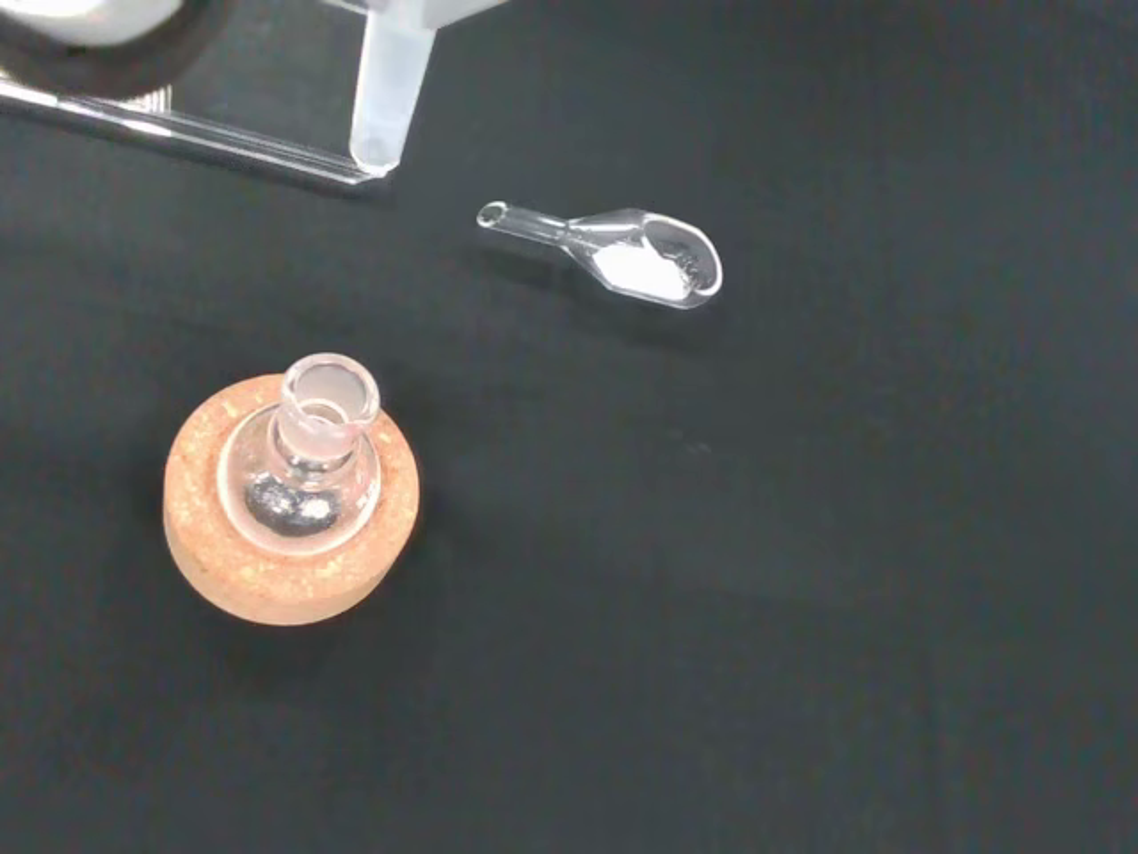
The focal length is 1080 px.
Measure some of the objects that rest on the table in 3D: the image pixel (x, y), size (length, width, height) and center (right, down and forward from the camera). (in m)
- glass weighing funnel: [664, 260]; [0.102, 0.030, 0.020]; [0.015, -0.075, 0.453] m

